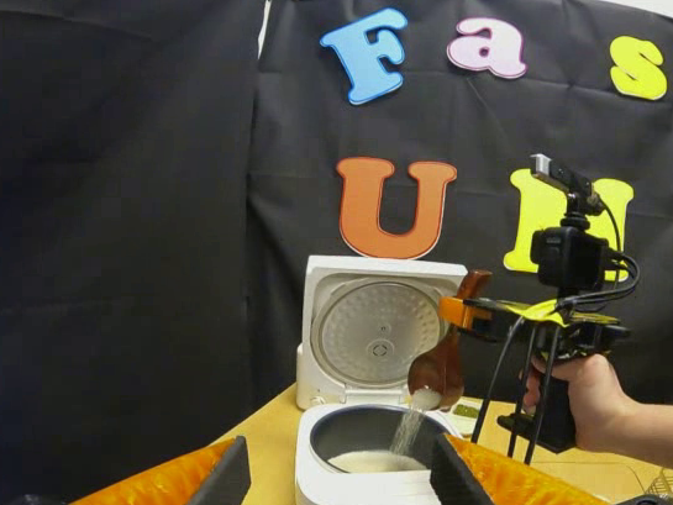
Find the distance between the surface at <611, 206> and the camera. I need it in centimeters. 80.0 cm
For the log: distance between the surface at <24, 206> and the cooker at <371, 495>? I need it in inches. 29.9 in
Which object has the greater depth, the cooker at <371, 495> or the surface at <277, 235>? The surface at <277, 235>
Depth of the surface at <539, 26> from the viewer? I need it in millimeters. 815 mm
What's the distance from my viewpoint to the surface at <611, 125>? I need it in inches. 30.5 in
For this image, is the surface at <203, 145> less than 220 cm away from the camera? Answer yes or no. Yes
